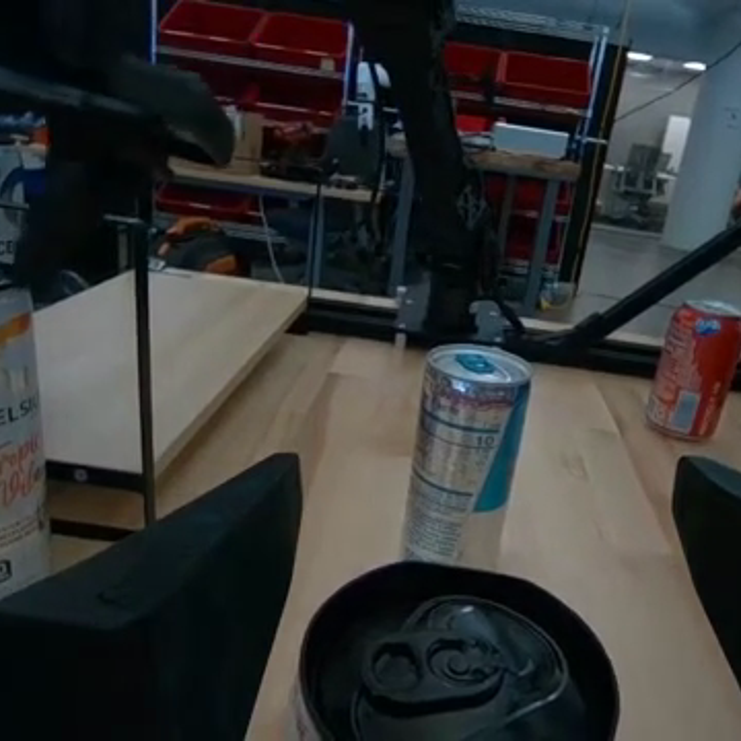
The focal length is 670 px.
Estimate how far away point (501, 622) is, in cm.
12.8
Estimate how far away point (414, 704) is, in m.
0.10
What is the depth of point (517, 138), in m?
3.17
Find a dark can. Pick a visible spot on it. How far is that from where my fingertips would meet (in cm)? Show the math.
Where the fingertips would meet: at (507, 494), depth: about 11.0 cm
Dark can: at (455, 663), depth: about 11.4 cm
Ahead = object depth - fingertip depth = 11.4 - 11.0 = 0.4 cm
Right of the fingertips: about -0.8 cm
Down from the fingertips: about 3.0 cm
Distance = sqrt(ahead^2 + right^2 + down^2) = sqrt(0.4^2 + (-0.8)^2 + 3.0^2) = 3.1 cm
